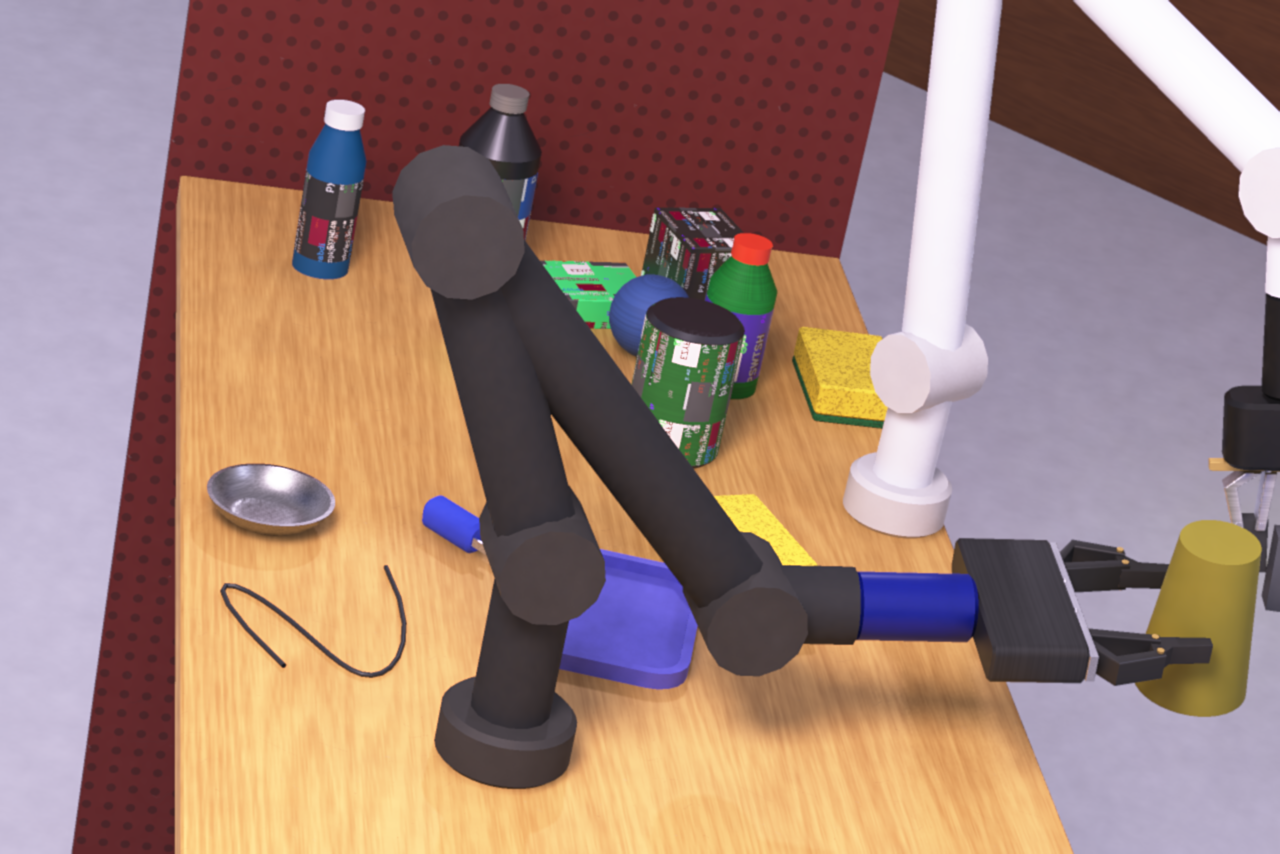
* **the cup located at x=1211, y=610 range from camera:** 225 cm.
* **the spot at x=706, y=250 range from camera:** 280 cm.
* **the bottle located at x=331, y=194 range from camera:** 278 cm.
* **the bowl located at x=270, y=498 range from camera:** 246 cm.
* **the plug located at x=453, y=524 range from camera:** 245 cm.
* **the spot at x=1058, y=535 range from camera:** 470 cm.
